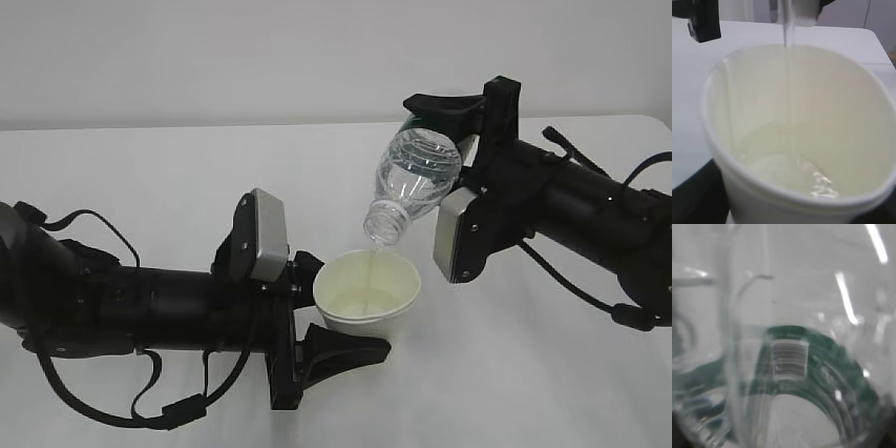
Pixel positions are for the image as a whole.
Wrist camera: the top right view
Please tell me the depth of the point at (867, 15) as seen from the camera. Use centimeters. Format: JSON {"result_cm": 114.0}
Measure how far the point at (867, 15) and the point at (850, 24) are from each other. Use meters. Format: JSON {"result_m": 0.089}
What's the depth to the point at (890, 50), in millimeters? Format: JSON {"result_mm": 1299}
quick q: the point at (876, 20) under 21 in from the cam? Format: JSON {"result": false}
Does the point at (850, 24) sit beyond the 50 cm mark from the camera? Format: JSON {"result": true}
